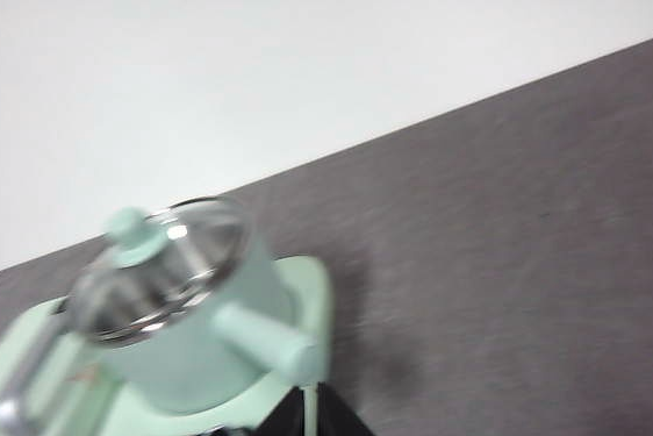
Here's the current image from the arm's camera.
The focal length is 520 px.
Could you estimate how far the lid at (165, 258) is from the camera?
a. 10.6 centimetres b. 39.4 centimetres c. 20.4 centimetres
b.
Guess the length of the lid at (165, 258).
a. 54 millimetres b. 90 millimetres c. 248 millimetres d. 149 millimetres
d.
